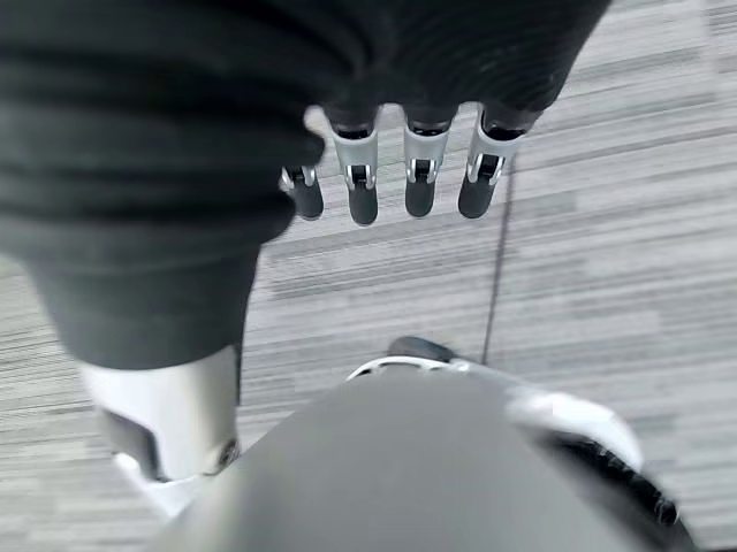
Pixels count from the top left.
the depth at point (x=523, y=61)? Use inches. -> approximately 3.0 inches
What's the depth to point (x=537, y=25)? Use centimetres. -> approximately 6.7 centimetres
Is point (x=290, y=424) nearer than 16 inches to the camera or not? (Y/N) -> Y
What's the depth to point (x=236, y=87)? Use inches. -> approximately 2.1 inches
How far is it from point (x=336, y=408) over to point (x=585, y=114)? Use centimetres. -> approximately 62.0 centimetres
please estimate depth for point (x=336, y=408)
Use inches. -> approximately 7.0 inches
